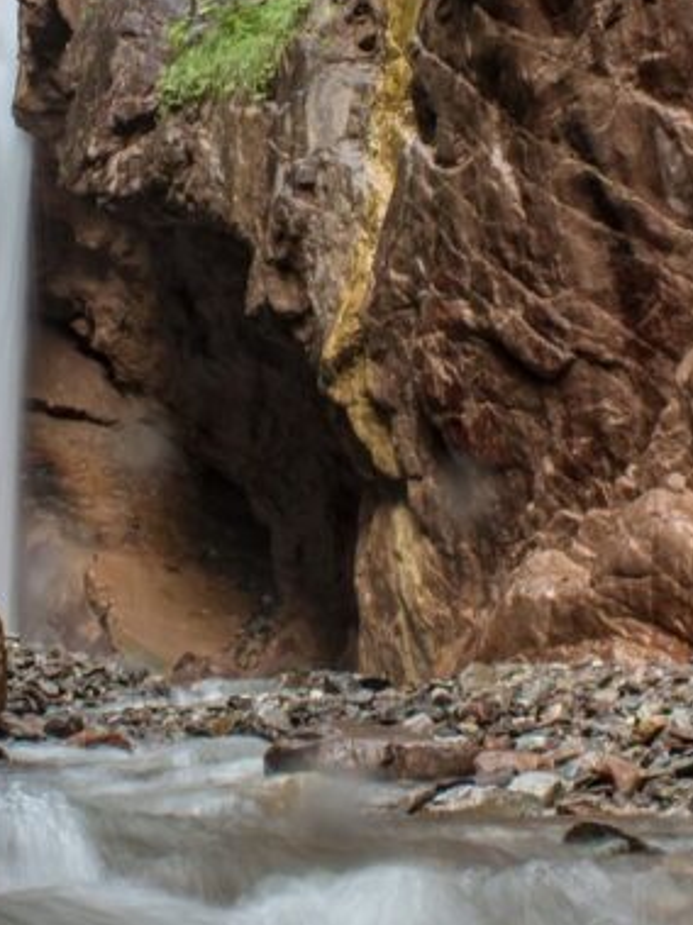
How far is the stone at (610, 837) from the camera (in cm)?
515.6
